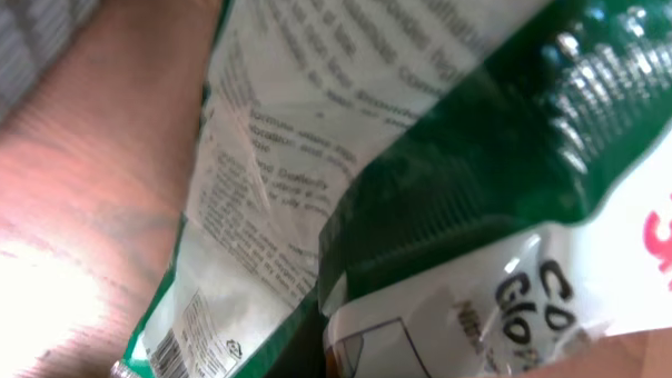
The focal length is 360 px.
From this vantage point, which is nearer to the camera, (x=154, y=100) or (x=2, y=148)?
(x=2, y=148)

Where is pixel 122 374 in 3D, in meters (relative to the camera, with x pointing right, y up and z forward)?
(-0.182, -0.158, 0.308)

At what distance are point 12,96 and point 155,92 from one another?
0.099 metres

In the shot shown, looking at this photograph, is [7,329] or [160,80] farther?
[160,80]

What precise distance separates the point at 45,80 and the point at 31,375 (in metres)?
0.231

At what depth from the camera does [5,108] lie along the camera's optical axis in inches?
10.74

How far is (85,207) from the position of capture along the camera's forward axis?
0.302 m

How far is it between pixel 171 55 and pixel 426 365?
14.29 inches

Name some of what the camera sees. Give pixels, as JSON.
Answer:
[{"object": "barcode", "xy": [169, 350]}]

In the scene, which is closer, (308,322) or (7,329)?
(308,322)

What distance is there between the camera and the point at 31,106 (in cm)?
28.8

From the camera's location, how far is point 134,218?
32.0cm

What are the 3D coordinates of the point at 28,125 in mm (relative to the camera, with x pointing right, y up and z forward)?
(-241, 50, 286)

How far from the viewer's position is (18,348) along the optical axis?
0.910 ft

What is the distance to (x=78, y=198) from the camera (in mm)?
300

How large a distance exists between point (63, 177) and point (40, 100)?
0.063m

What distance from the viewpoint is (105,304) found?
306mm

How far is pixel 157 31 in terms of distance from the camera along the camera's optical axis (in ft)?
1.106
